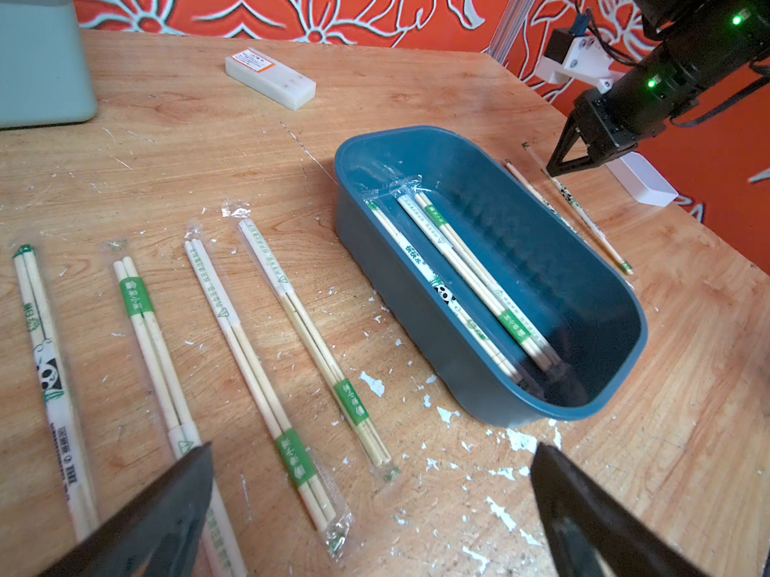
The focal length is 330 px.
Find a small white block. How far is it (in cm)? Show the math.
Position in the image: (252, 68)
Edge pixels: (230, 56), (310, 99)
Size in the image = √((310 - 230)² + (99 - 56)²) = 91 px
Physical size ≈ 10.2 cm
Depth = focal length × physical size / size in the image = 330 × 10.2 / 91 = 37.0 cm
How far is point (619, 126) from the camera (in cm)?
33.8
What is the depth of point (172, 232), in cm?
24.7
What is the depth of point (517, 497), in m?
0.21
